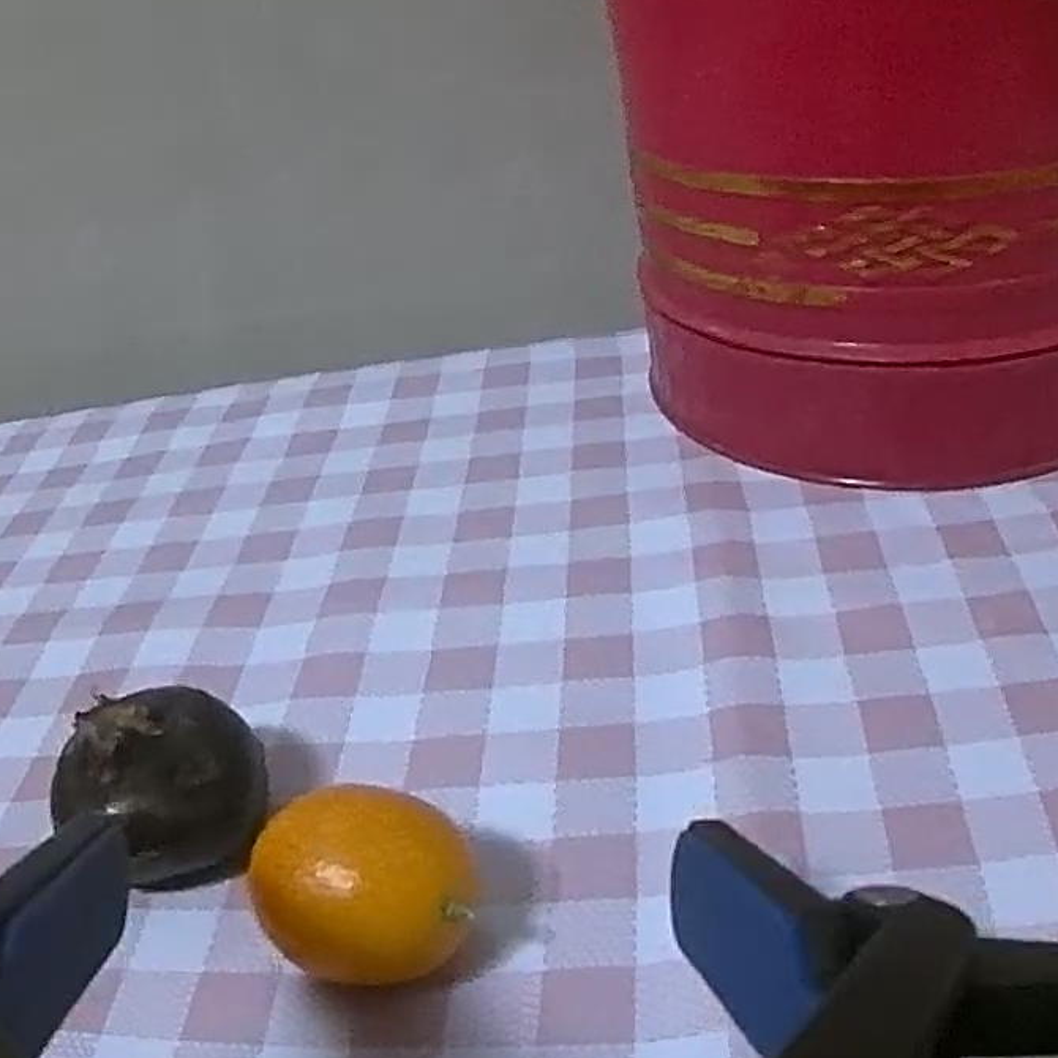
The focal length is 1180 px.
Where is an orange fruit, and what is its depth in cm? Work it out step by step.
Location: (363, 881)
Edges: (248, 885), (477, 885)
Size in the image = 477 - 248 = 229 px
True size ≈ 3.6 cm
Distance = focal length × true size / size in the image = 1180 × 3.6 / 229 = 18.6 cm
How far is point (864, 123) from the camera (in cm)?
23.4
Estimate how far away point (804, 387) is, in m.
0.273
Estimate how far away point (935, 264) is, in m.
0.243
